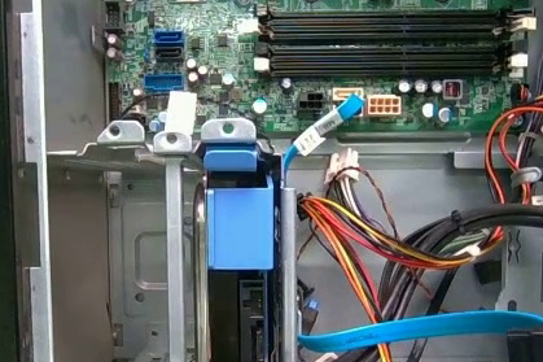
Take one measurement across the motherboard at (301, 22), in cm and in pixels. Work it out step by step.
True size ~ 23.3 cm
Edge pixels: (104, 22), (522, 22)
Apparent size = 522 - 104 = 418 px
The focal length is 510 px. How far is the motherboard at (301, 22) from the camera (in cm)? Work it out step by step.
Depth = focal length * true size / apparent size = 510 * 23.3 / 418 = 28.4 cm
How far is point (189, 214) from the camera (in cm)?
17.4
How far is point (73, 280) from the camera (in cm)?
25.1
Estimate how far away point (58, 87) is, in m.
0.239
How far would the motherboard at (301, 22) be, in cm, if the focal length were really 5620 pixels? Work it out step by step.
Depth = focal length * true size / apparent size = 5620 * 23.3 / 418 = 313.3 cm
